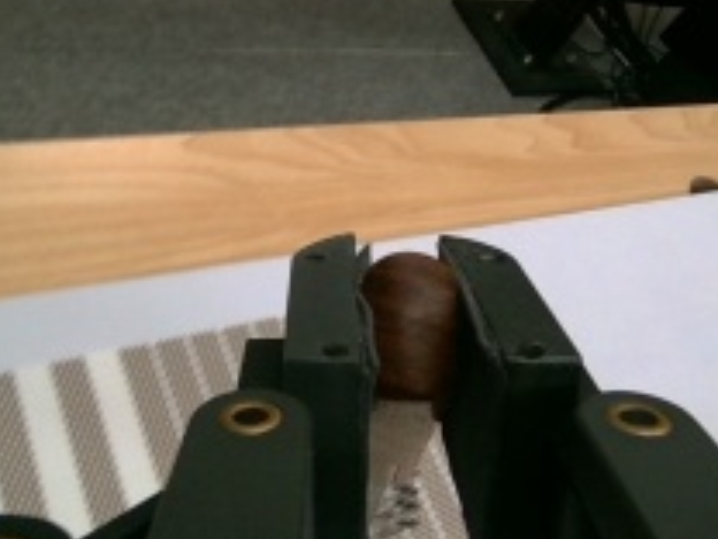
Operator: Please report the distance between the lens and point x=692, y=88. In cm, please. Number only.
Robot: 153.1
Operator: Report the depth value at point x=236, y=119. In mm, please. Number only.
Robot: 1282
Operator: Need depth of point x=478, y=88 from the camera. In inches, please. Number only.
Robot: 63.2
